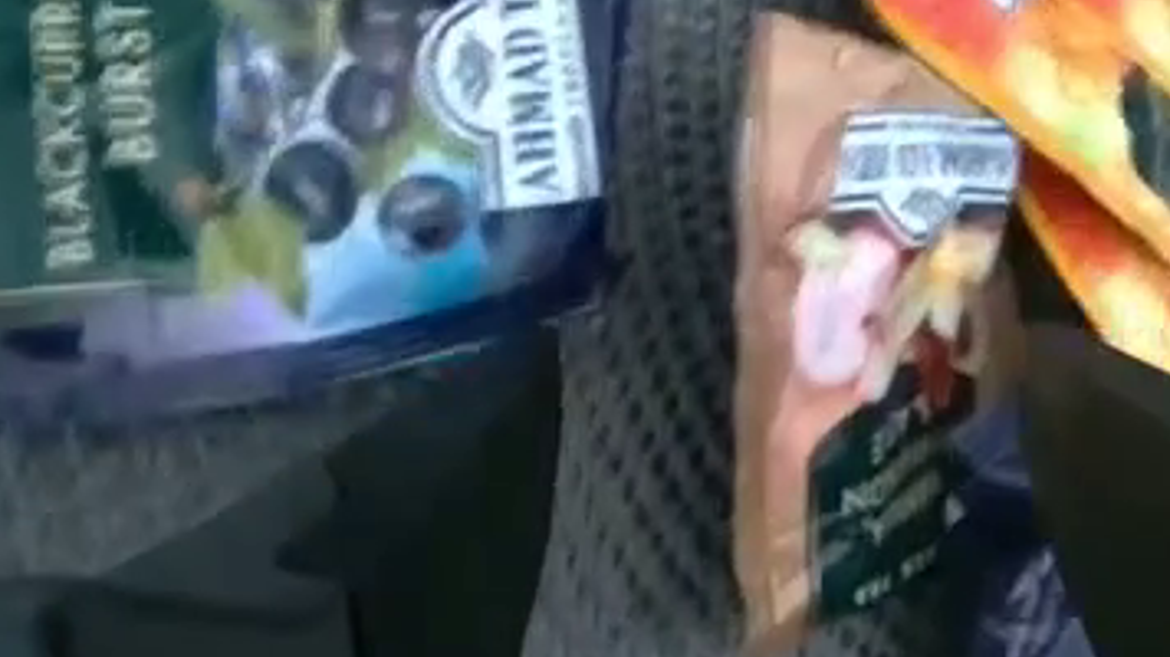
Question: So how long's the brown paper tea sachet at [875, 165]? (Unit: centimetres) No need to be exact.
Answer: 7 centimetres.

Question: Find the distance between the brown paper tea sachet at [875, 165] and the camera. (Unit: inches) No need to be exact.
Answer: 5 inches.

